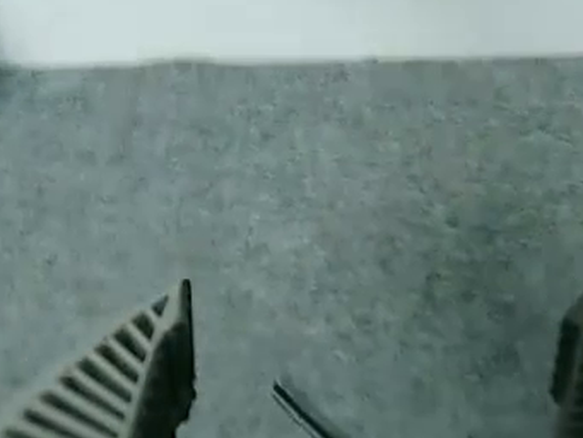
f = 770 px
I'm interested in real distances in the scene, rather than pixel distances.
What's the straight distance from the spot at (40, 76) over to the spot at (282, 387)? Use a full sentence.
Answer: A straight line from the spot at (40, 76) to the spot at (282, 387) would be 23cm long.
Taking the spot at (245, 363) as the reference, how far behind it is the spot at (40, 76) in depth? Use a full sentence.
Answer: The depth gap between the spot at (245, 363) and the farther spot at (40, 76) is 8cm.
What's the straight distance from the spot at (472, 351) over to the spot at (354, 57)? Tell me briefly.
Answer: Straight-line distance, the spot at (472, 351) to the spot at (354, 57): 18cm.
